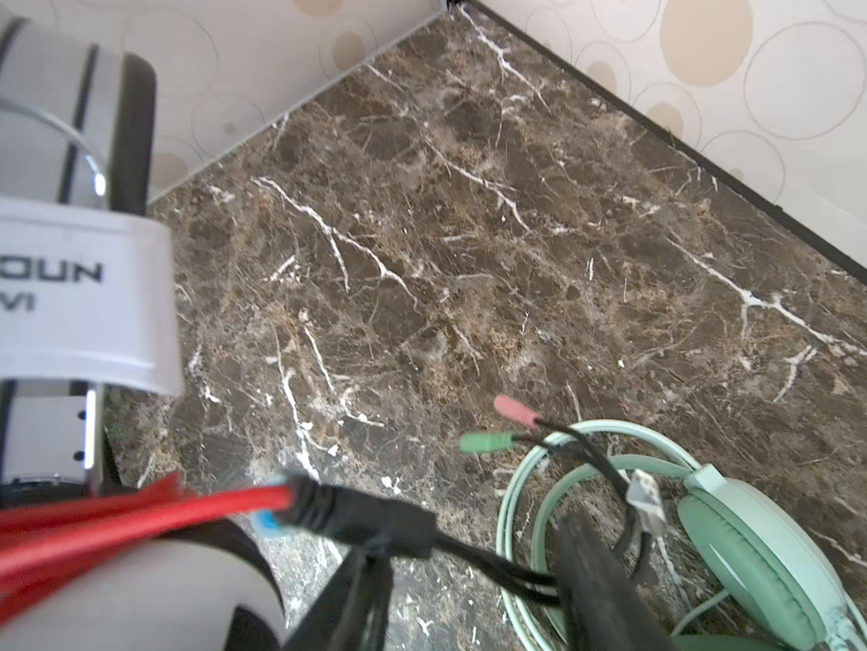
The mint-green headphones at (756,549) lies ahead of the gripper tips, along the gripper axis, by 9.5 centimeters.
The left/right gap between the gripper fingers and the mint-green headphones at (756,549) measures 17.7 centimeters right.
